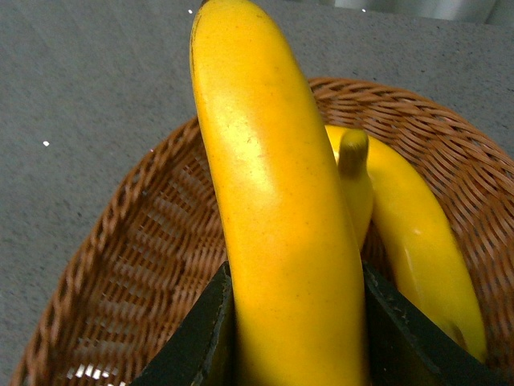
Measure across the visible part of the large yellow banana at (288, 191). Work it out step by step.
Actual span ≈ 3.3 cm
Edges: (218, 202), (340, 184)
Span in pixels = √((340 − 218)² + (202 − 184)²) = 123 px
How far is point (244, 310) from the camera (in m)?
0.08
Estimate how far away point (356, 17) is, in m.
0.38
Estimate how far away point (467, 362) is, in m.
0.06
